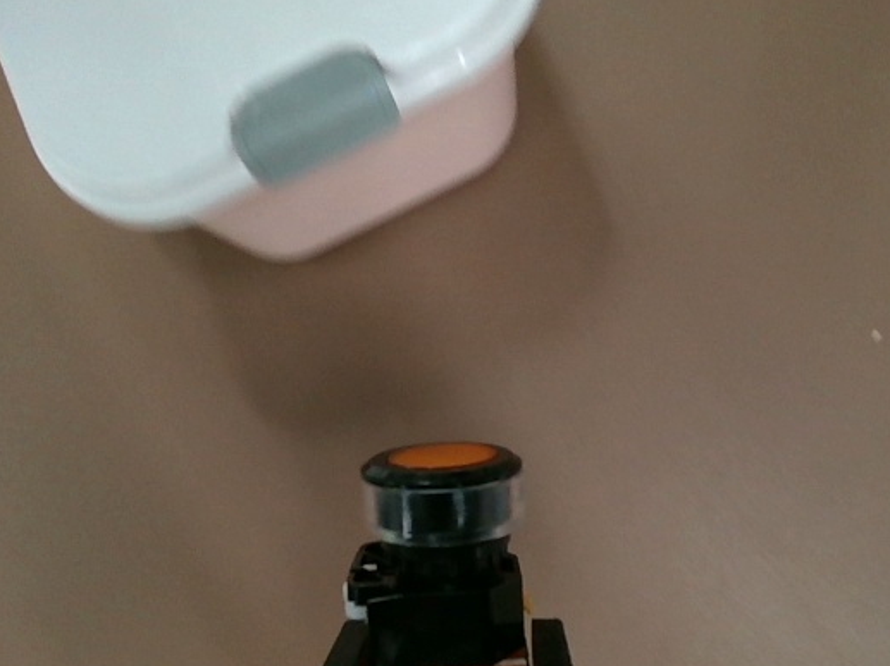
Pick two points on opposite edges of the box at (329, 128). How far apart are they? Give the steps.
Physical size ≈ 24.2 cm
Opposite edges: (24, 128), (513, 128)
Size in pixels = 513 − 24 = 489 px
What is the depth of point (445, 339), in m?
0.409
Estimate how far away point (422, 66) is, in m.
0.268
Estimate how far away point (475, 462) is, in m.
0.144
